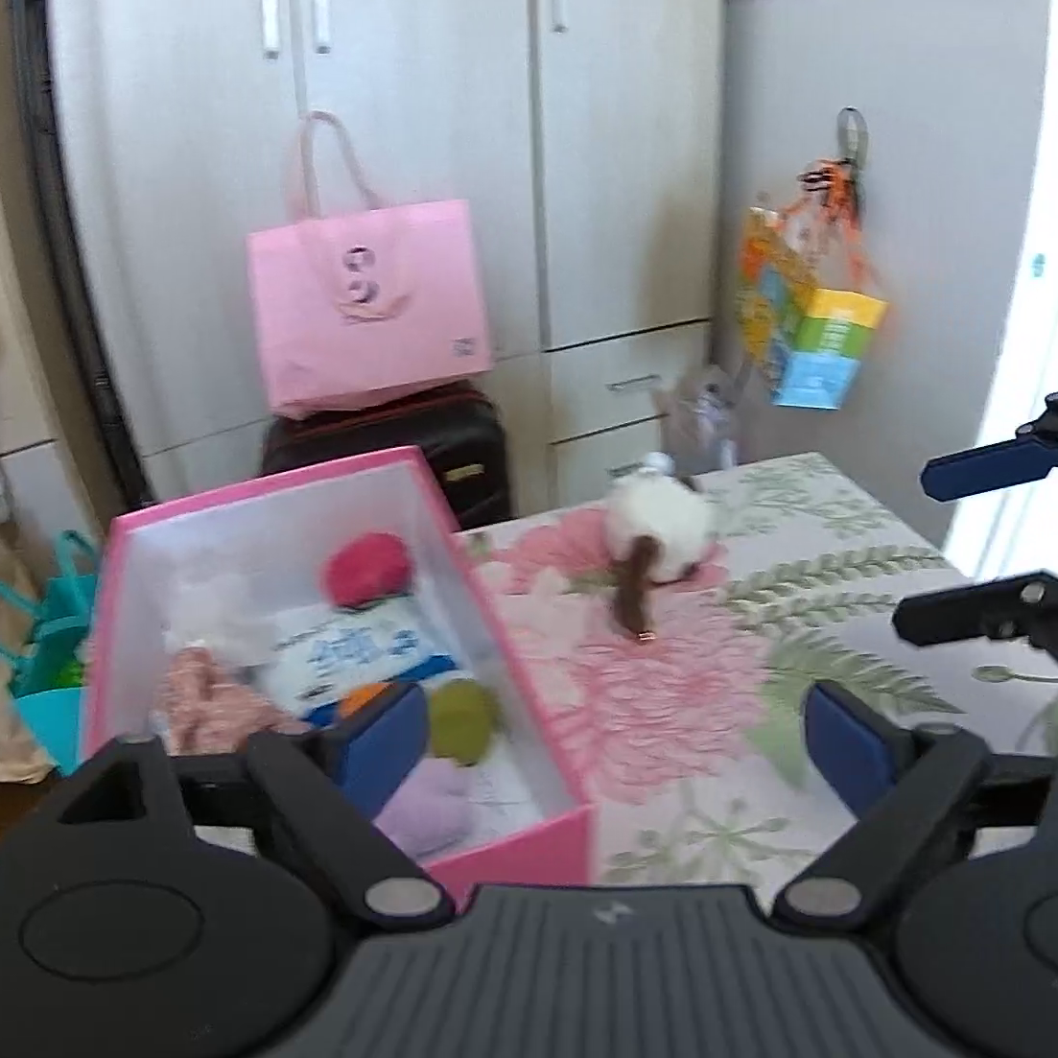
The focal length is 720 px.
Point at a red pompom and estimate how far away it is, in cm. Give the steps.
Location: (366, 570)
Edge pixels: (355, 538), (376, 601)
Apparent size = √((376 - 355)² + (601 - 538)²) = 66 px
Actual size ≈ 4.2 cm
Distance = focal length × actual size / apparent size = 720 × 4.2 / 66 = 45.8 cm
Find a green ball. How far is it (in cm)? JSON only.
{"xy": [462, 718], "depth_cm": 36.5}
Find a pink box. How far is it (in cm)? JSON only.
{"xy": [488, 627], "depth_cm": 33.9}
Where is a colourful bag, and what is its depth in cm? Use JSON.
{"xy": [812, 335], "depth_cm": 90.6}
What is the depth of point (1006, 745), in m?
0.385
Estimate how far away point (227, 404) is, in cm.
98.3
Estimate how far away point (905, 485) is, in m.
0.957
